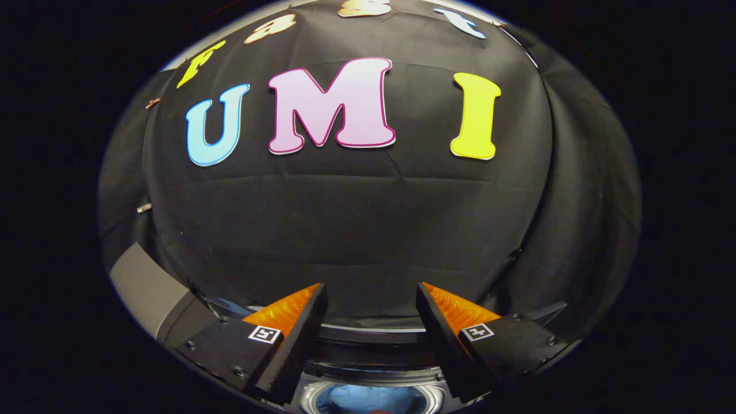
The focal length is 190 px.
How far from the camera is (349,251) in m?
0.613

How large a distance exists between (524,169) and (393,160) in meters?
0.465

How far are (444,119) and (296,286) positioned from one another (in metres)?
0.873

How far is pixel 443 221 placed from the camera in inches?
22.01

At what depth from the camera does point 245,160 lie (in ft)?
1.578

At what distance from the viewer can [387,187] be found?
1.707 feet

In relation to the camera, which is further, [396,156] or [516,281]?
[516,281]

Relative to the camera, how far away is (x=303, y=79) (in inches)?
14.62

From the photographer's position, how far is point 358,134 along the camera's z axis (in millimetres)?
457

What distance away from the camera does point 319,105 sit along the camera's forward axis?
1.365ft

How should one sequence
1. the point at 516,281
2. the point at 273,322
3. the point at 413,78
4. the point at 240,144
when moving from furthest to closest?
the point at 516,281, the point at 240,144, the point at 413,78, the point at 273,322

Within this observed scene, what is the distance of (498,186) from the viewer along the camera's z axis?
1.650 feet

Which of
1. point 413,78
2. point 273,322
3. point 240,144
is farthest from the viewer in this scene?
point 240,144

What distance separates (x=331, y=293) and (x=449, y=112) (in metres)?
0.845

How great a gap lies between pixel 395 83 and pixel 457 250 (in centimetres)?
63.5

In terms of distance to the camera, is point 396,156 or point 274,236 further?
point 274,236

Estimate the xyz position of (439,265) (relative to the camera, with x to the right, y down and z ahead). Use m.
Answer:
(0.242, 0.209, 0.630)

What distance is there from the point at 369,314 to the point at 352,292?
0.636ft

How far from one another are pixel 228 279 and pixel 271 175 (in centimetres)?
72.6

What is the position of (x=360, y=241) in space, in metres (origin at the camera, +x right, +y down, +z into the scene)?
(-0.038, 0.096, 0.595)

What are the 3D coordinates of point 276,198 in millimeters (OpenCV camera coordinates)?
(-300, -61, 540)

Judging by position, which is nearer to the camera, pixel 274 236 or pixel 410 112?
pixel 410 112

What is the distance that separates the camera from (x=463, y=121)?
0.423 meters
